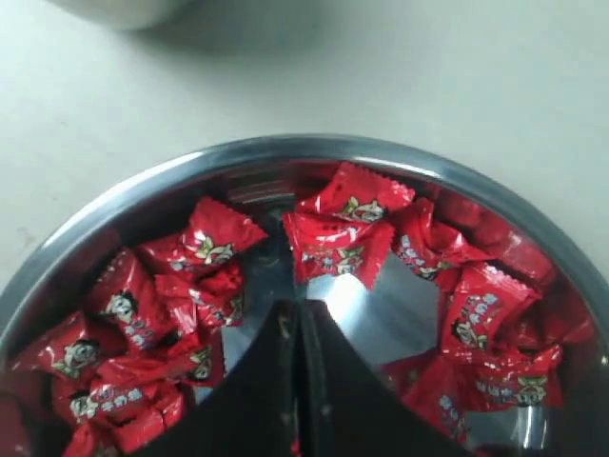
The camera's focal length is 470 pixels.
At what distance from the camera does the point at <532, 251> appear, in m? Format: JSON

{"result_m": 0.155}

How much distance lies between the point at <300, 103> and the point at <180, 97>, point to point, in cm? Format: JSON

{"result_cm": 4.5}

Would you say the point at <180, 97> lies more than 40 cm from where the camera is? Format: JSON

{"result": false}

